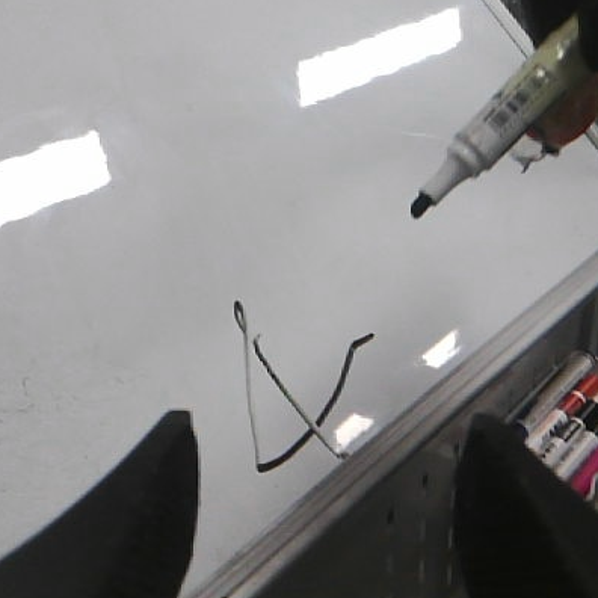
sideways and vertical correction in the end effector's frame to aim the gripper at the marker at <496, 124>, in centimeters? right by 5.0 cm, up by 3.0 cm
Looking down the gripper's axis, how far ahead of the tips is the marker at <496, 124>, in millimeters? approximately 119 mm
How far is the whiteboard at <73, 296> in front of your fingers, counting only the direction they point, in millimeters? approximately 207 mm
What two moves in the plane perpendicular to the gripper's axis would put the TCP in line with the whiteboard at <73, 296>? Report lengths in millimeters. left by 111 mm, down by 63 mm
